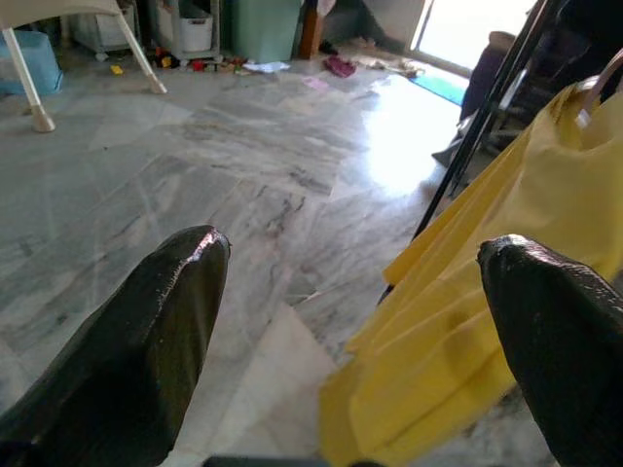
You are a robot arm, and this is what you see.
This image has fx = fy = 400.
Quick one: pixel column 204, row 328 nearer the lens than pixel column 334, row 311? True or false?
True.
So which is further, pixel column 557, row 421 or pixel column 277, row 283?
Pixel column 277, row 283.
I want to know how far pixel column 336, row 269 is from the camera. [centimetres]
~108.1 cm.
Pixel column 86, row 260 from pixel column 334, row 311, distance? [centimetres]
~61.5 cm.
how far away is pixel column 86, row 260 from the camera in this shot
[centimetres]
~94.2 cm.
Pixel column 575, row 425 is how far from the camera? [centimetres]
~6.8 cm.
